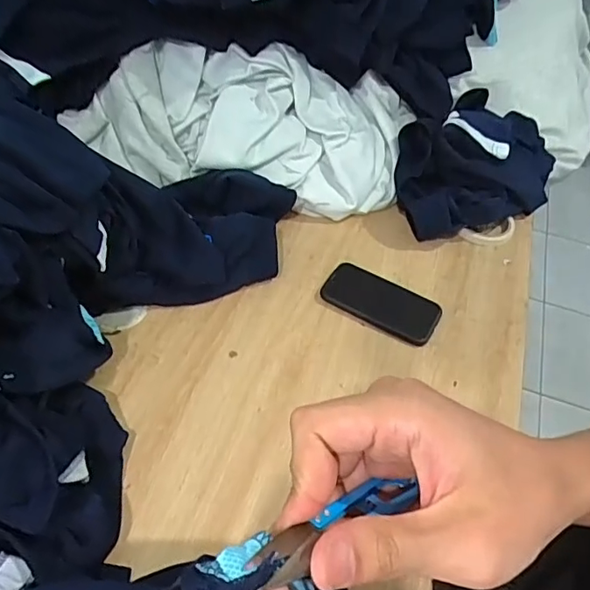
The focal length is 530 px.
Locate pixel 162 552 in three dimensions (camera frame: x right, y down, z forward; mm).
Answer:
(-121, 236, 485)

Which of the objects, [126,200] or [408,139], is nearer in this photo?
[126,200]

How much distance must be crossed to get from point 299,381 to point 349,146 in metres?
0.388

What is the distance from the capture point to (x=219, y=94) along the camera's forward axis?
31.53 inches

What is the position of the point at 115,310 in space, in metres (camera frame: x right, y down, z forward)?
(-0.227, 0.019, 0.671)

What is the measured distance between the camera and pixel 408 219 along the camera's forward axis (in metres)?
0.823

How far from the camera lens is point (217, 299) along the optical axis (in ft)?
2.293

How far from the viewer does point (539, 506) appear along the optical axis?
22.4 centimetres

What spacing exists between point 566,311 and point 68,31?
1775 mm

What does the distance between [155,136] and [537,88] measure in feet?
2.135

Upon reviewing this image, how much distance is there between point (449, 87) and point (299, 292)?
0.530 metres

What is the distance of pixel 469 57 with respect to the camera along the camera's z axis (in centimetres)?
91.8

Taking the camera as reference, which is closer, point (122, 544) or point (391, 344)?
point (122, 544)

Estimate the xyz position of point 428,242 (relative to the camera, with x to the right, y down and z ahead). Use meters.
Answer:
(0.204, -0.081, 0.809)

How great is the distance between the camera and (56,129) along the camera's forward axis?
57.9 centimetres

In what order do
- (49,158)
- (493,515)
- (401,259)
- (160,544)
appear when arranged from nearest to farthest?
1. (493,515)
2. (160,544)
3. (49,158)
4. (401,259)

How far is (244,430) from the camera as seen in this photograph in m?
0.577

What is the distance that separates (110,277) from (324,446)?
0.497 m

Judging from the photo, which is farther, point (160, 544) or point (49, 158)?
point (49, 158)

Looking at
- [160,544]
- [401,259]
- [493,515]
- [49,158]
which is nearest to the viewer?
[493,515]

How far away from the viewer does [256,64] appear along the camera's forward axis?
2.611 ft

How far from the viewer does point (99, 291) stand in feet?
2.150

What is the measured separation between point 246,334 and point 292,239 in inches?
7.64
